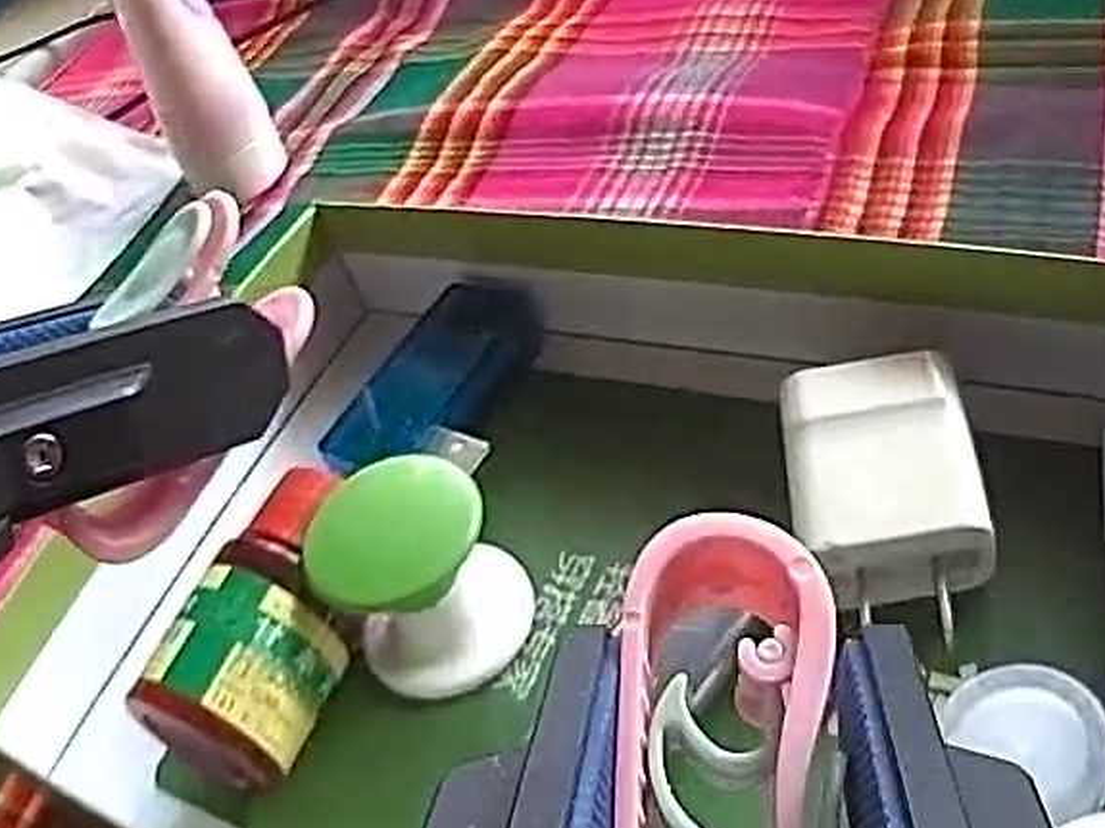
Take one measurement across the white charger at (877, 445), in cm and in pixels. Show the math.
True size: about 4.3 cm
Endpoints: (862, 359), (905, 598)
Apparent size = sqrt((905 - 862)^2 + (598 - 359)^2) = 243 px
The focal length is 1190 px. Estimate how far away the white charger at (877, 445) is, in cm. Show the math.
Distance = focal length * true size / apparent size = 1190 * 4.3 / 243 = 21.1 cm
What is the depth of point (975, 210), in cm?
27.4
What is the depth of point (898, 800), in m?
0.090
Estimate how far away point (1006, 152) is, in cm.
28.6
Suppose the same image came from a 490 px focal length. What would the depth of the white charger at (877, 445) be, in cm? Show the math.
Distance = focal length * true size / apparent size = 490 * 4.3 / 243 = 8.7 cm
